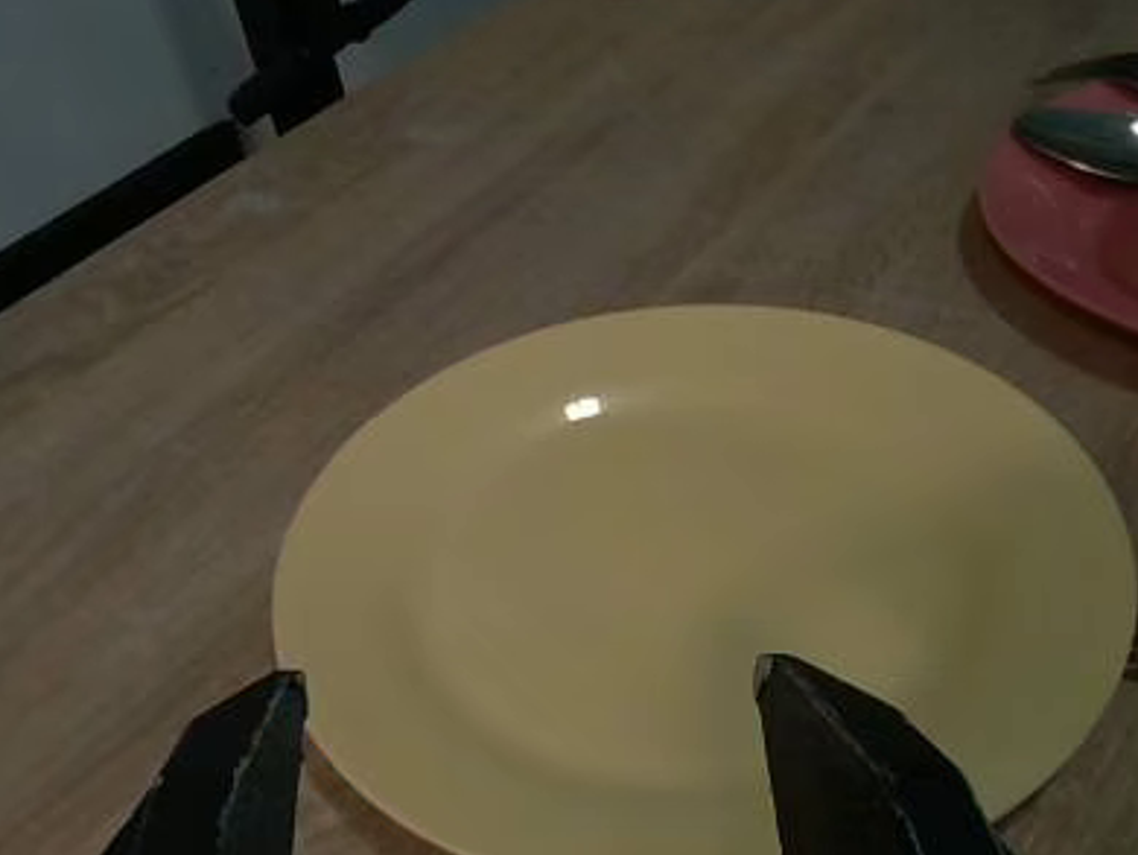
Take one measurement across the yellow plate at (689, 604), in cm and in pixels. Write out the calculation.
Real size ≈ 20.8 cm
Edge pixels: (275, 604), (1133, 604)
Apparent size = 1133 - 275 = 858 px
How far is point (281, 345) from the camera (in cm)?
44.2
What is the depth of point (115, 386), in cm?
44.3
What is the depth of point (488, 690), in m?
0.301
